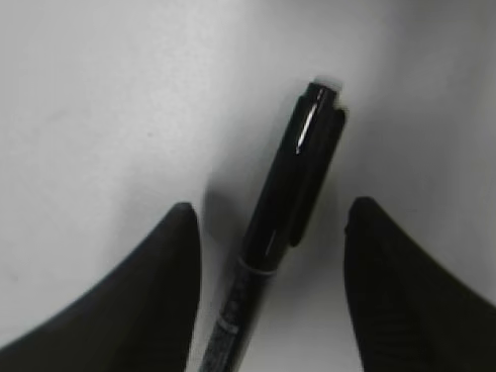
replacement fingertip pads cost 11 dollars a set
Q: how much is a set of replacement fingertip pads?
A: A set costs 11 dollars.
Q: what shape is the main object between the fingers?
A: Long, thin cylinder
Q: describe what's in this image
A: A black capped pen or marker lies diagonally on a plain light grey surface, between two dark gripper fingers.
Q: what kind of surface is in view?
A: Plain, light grey surface
